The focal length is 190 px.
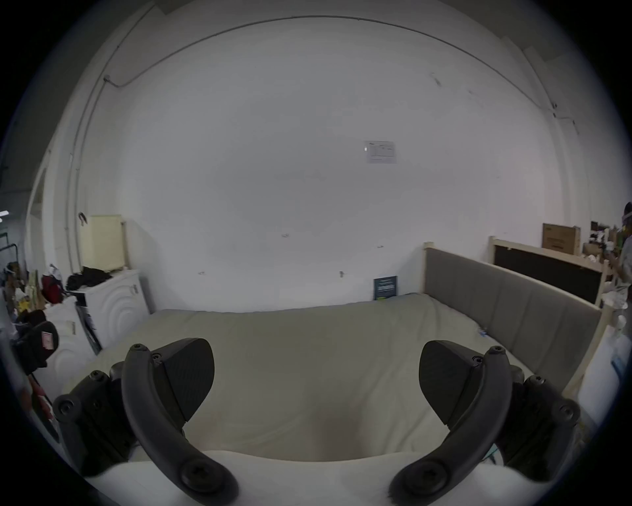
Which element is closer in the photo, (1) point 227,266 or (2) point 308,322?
(2) point 308,322

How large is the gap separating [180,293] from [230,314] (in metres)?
0.53

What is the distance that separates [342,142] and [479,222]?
128.4cm

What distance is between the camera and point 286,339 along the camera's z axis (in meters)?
0.83

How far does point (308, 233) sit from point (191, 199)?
872 mm

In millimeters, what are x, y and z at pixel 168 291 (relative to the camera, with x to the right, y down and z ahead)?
(-1207, 311, 1203)

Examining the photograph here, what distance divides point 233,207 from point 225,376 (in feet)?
3.19

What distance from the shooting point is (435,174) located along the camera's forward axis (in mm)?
1115

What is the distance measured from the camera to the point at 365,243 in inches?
46.87

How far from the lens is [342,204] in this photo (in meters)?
1.14

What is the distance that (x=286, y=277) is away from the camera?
121.0cm

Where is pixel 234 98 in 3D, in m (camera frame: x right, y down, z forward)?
(-0.602, -1.146, 0.979)

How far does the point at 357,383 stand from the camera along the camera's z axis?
52.2 cm

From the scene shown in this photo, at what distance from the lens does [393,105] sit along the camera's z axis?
1013 mm

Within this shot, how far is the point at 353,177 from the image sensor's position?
111.3 centimetres

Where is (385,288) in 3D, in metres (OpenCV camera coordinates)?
(0.493, 0.248, 1.247)

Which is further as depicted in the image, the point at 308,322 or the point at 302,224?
the point at 302,224

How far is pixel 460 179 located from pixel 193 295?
2.27 meters

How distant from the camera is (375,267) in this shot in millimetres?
1220

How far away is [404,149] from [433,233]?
632 millimetres

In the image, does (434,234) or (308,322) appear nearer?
(308,322)
